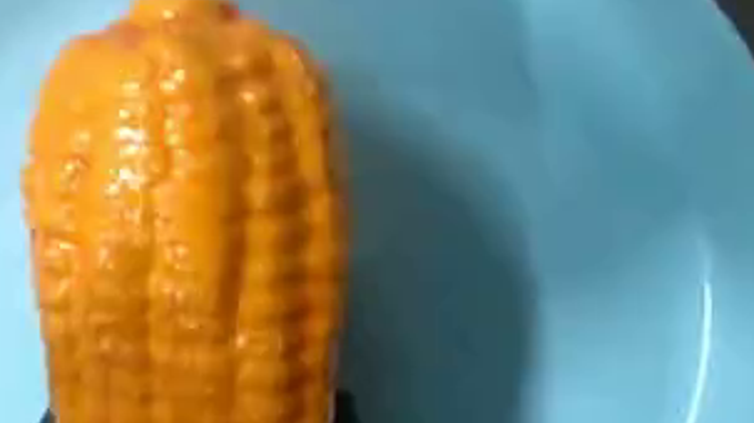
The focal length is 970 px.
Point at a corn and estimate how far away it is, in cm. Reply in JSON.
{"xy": [185, 200], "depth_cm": 10.3}
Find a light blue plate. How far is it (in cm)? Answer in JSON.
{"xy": [588, 319], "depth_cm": 17.0}
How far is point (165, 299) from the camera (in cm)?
10.5
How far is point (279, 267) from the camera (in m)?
0.107
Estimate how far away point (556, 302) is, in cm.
16.9
